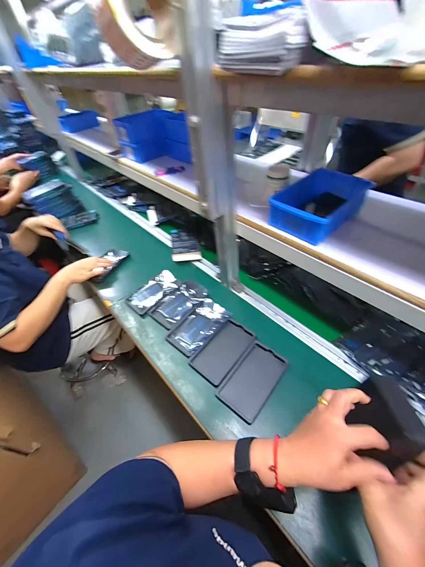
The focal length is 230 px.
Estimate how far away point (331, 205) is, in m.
0.477
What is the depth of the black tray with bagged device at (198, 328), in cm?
62.3
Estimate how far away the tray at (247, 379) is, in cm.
51.9
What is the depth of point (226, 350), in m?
0.562
